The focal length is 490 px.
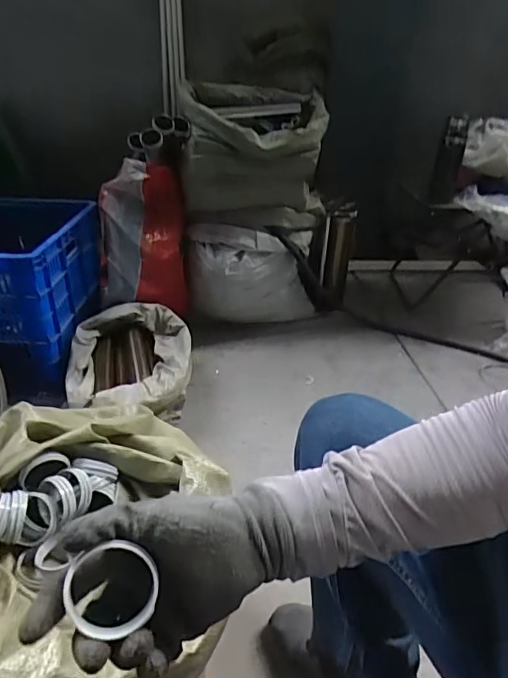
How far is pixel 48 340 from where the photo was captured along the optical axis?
1255mm

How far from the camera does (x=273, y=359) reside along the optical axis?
4.890ft

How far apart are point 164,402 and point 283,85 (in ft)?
3.43

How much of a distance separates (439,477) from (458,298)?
1.57 m

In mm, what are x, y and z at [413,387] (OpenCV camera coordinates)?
(462, 141, 1405)

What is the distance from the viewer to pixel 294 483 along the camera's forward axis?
37.9 centimetres

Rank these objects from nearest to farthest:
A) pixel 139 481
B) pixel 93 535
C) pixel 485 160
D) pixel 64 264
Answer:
pixel 93 535 → pixel 139 481 → pixel 64 264 → pixel 485 160

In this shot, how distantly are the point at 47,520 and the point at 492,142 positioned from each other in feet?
5.40

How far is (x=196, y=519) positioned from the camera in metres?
0.33

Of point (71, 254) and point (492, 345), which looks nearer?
point (71, 254)

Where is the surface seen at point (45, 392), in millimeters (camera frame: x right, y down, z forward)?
(-561, 142, 1305)

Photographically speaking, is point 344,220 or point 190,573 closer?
point 190,573

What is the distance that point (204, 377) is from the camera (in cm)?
143.9

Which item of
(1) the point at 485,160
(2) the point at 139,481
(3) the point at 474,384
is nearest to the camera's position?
(2) the point at 139,481

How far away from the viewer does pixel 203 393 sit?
145.1 cm

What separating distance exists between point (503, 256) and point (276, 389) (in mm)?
1206

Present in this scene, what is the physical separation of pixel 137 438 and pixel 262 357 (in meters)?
0.83

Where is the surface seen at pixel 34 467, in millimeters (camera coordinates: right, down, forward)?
(-268, 157, 593)

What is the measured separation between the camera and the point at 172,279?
1.49 meters

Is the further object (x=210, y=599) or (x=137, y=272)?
(x=137, y=272)

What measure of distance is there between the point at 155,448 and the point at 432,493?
41.1 cm

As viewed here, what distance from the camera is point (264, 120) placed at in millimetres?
1457

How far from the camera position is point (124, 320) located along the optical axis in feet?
4.45
